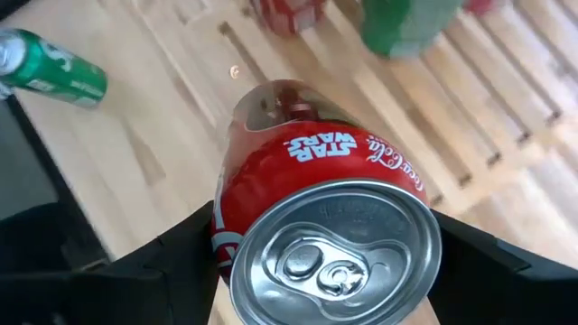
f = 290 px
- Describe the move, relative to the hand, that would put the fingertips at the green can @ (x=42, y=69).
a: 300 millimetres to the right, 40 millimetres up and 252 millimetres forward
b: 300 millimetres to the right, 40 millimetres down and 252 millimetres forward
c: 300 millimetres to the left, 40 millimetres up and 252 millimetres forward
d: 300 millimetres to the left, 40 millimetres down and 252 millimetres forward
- c
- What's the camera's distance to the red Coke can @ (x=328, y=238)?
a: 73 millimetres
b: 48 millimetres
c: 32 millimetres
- a
